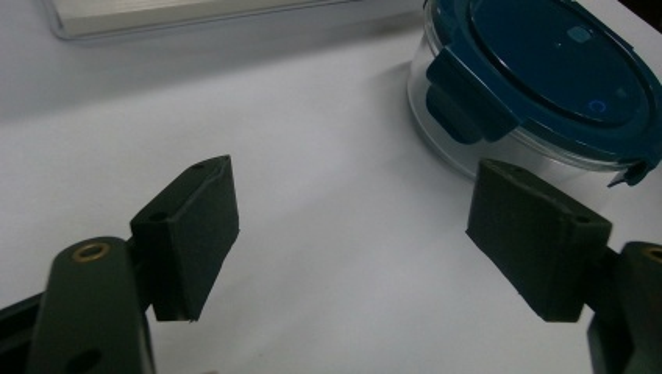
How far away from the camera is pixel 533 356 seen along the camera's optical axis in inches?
6.63

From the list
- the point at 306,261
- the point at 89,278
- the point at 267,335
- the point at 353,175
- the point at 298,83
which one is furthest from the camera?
the point at 298,83

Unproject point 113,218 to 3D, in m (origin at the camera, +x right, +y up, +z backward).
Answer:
(-0.093, -0.014, -0.144)

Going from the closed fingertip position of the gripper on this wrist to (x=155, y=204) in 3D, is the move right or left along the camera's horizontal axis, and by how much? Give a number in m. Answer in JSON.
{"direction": "left", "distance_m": 0.050}

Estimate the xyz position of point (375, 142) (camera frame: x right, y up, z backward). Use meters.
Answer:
(0.027, 0.028, -0.210)

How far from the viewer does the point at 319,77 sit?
0.23 metres

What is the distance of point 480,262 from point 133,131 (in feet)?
0.64

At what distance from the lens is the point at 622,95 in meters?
0.18

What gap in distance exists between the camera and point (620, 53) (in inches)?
8.02

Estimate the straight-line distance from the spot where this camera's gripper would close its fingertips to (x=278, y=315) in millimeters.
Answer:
70

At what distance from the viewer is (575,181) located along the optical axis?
0.811 feet

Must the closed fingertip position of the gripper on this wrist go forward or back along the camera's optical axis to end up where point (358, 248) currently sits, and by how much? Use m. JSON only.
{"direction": "forward", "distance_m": 0.059}

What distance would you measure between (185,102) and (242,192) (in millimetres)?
64

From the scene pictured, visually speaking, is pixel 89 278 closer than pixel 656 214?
Yes

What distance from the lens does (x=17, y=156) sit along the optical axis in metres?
0.15

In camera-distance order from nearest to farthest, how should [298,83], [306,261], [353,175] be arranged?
[306,261] < [353,175] < [298,83]

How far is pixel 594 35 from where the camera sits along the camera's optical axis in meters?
0.21

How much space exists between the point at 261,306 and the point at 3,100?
0.15m

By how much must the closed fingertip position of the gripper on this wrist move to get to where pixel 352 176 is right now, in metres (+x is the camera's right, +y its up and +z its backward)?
(0.002, 0.008, -0.080)

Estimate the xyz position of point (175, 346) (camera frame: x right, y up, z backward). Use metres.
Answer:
(-0.059, -0.061, -0.128)

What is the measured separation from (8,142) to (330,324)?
162 millimetres

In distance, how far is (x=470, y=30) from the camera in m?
0.17

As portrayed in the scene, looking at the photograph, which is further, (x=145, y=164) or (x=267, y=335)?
(x=145, y=164)

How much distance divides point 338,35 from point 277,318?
0.20 meters

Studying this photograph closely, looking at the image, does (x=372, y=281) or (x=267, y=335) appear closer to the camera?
(x=267, y=335)

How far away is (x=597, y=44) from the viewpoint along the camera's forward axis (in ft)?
0.66
